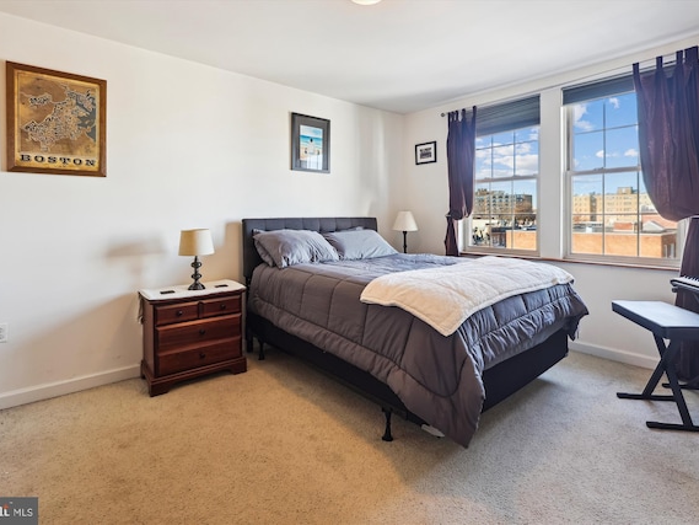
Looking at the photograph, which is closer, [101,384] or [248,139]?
[101,384]

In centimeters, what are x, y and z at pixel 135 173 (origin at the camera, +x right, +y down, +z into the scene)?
(-162, -67, 279)

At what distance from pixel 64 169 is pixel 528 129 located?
3995 mm

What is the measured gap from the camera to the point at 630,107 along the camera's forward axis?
122 inches

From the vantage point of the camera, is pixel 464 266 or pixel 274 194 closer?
pixel 464 266

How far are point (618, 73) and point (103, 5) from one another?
3.78 m

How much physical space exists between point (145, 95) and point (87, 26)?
19.7 inches

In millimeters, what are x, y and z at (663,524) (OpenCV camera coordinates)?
(1207, 1005, 1437)

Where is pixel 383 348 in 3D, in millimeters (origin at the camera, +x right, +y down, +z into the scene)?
(179, 450, 1945)

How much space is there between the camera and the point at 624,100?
3128 millimetres

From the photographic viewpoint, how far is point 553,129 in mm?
3439

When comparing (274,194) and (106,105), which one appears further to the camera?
(274,194)

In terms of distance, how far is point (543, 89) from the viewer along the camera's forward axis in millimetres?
3485

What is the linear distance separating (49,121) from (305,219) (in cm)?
208

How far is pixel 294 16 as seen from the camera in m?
2.38

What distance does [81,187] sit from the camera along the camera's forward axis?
8.45 feet

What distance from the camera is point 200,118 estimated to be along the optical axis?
310 cm

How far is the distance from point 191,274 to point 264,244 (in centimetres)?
66

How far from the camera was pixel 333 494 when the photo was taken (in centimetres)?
159

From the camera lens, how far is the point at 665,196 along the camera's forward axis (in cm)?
283

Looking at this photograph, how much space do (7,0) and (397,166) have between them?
3659mm
